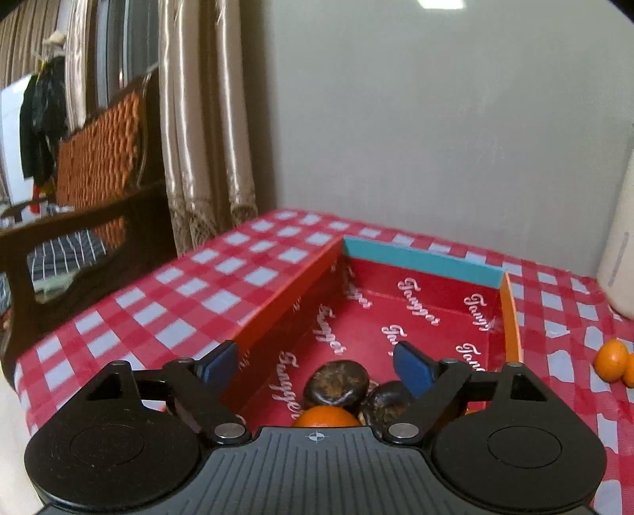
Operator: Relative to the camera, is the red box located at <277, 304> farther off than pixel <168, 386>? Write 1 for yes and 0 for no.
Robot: 1
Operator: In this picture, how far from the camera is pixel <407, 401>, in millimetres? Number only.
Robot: 154
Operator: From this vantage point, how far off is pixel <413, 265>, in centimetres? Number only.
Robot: 27.2
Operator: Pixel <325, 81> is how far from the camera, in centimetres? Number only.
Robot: 45.9
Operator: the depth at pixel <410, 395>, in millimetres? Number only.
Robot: 156
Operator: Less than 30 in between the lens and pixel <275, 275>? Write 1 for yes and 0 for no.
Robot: 1
